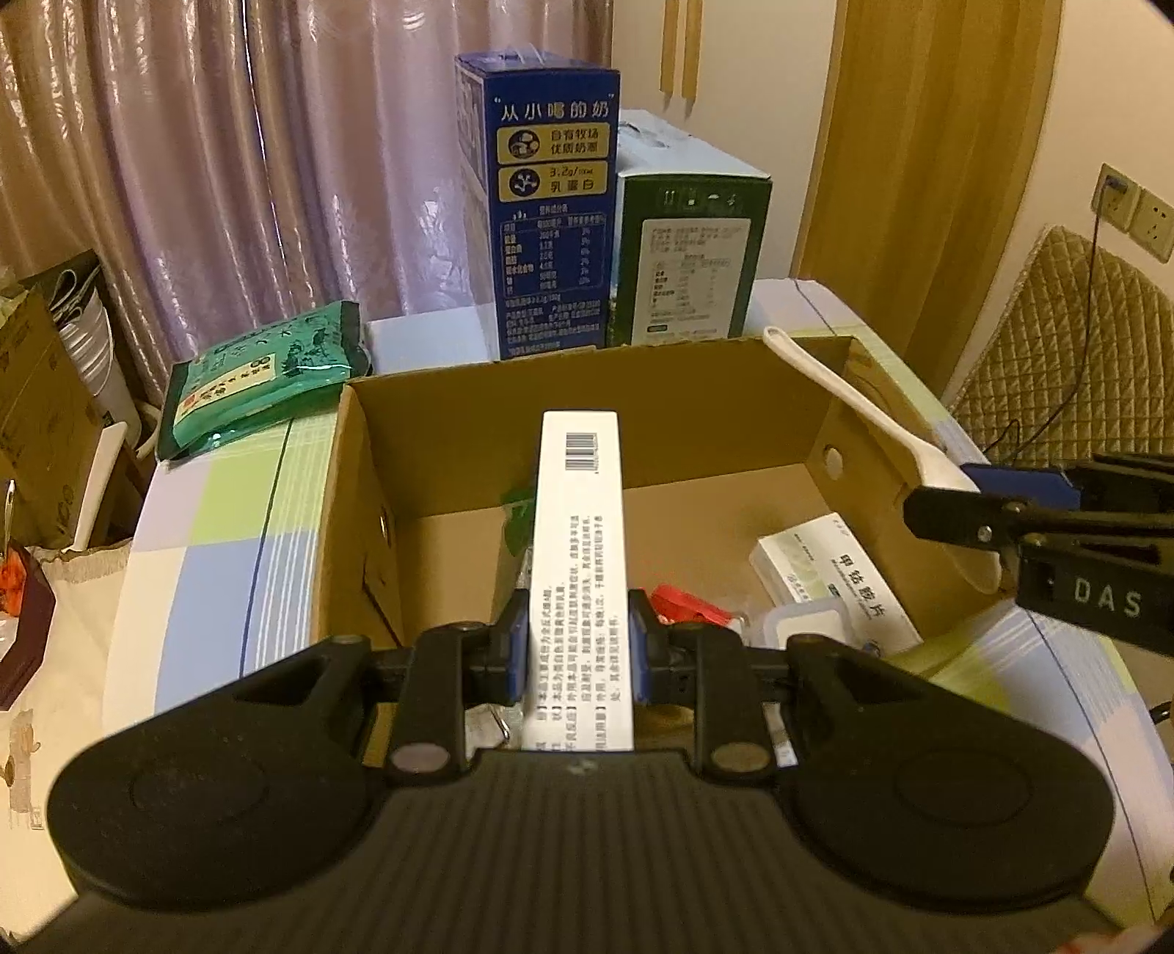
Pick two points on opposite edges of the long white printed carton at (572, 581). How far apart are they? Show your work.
True size: about 2.2 cm
Edge pixels: (530, 581), (626, 581)
Size in the image = 626 - 530 = 96 px
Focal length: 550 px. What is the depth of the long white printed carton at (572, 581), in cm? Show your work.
Depth = focal length * true size / size in the image = 550 * 2.2 / 96 = 12.6 cm
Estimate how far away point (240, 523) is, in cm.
37.4
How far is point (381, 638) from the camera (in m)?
0.27
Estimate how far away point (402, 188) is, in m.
1.19
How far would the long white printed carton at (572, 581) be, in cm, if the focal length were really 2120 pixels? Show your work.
Depth = focal length * true size / size in the image = 2120 * 2.2 / 96 = 48.6 cm
